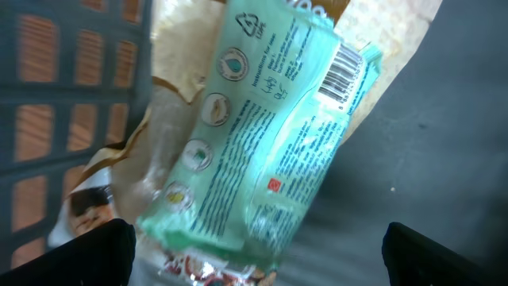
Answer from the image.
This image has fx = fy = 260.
1. The teal packet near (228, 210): left or right of the hand?
Left.
2. How far forward of the tool tip is the teal packet, along the tool axis? Measure in m.
0.020 meters.
